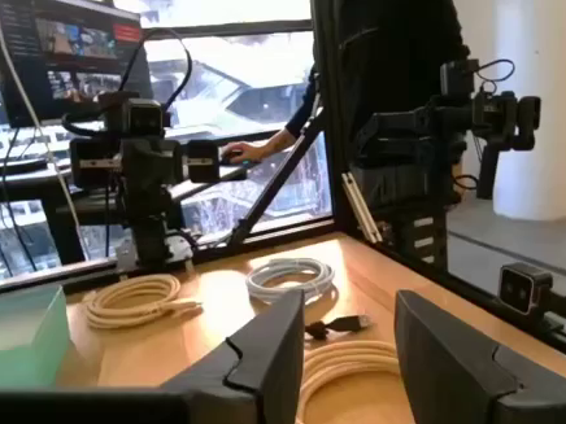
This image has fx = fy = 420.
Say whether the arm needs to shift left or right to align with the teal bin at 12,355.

left

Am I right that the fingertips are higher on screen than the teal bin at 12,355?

yes

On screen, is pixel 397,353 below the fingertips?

yes

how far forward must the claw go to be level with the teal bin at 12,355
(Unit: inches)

roughly 8.8 inches

